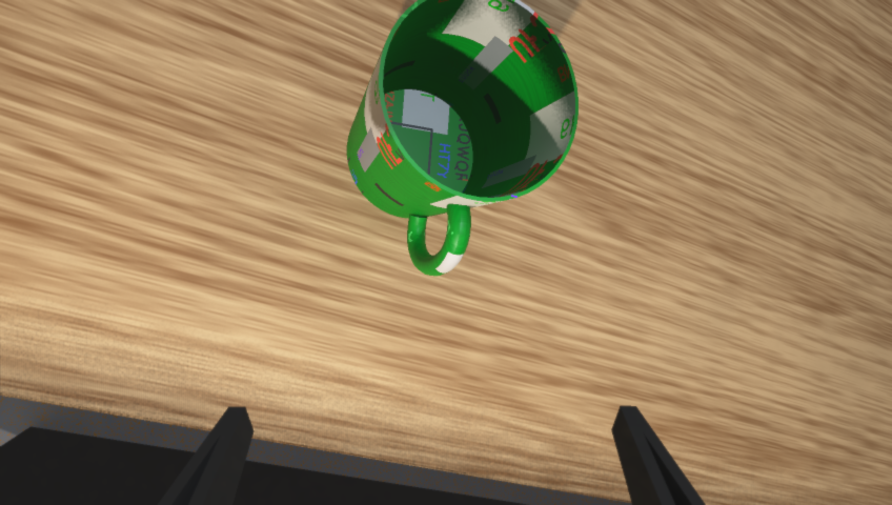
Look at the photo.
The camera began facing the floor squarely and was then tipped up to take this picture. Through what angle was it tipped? 19°
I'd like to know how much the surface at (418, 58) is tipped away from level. 88°
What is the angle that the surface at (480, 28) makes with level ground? 88°
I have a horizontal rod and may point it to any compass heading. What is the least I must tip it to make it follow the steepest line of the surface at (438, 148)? 0°
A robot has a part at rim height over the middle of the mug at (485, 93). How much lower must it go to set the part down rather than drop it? 10.4 centimetres
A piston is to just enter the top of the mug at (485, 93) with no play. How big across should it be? 8.1 centimetres
